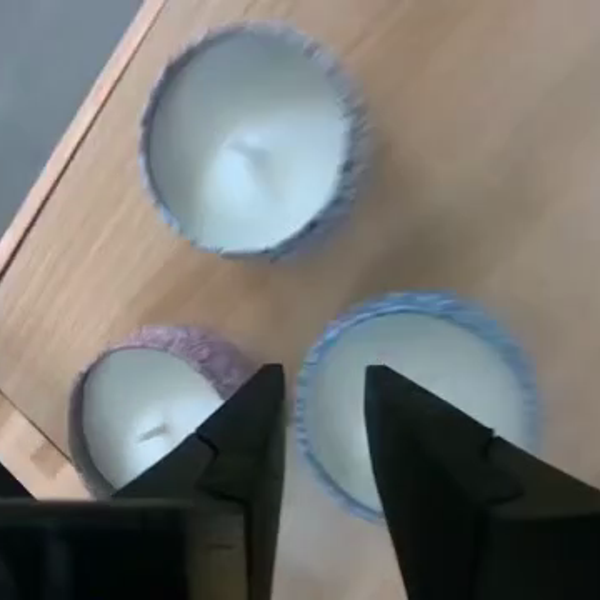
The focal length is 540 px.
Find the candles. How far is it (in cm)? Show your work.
Pixel: (245, 142)
Opposite edges: (156, 201), (345, 82)
Apparent size = √((345 − 156)² + (201 − 82)²) = 223 px
True size ≈ 5.8 cm
Distance from the camera = focal length × true size / apparent size = 540 × 5.8 / 223 = 14.0 cm
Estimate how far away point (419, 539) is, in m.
0.08
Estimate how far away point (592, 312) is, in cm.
14.5
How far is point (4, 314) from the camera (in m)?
0.21
